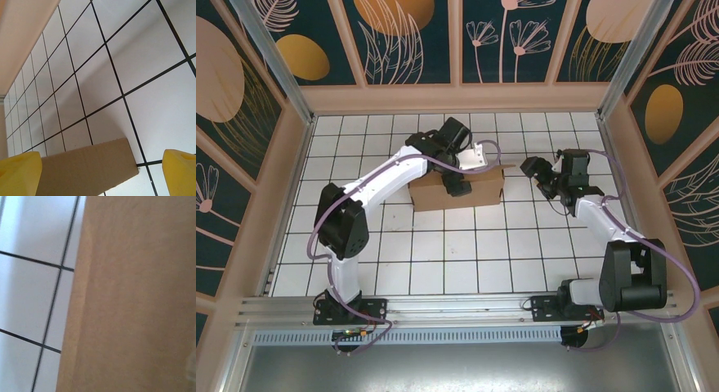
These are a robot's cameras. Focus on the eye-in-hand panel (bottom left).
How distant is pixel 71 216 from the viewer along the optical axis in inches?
9.48

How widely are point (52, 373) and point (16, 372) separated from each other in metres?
0.051

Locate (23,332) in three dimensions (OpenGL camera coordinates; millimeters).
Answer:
(-95, -49, -259)

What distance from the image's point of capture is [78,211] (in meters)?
0.239

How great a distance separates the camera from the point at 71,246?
0.243m

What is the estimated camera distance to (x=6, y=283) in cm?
26.1

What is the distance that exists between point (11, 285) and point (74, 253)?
9.4 centimetres

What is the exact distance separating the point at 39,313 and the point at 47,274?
0.049 metres

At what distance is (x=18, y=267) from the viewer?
257 millimetres

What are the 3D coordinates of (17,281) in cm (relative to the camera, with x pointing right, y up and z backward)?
(-10.3, 1.6, -25.8)

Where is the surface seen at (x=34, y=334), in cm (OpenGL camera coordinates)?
(-8.0, -5.1, -25.6)

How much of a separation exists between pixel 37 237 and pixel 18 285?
6.6 centimetres

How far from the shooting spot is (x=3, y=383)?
0.267 metres

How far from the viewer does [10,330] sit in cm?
26.2

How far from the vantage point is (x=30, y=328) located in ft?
0.842

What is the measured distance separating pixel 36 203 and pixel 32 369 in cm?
20.9

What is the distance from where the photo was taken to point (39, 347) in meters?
0.255

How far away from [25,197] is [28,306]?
0.137 meters

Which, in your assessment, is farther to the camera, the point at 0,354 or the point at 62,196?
the point at 0,354
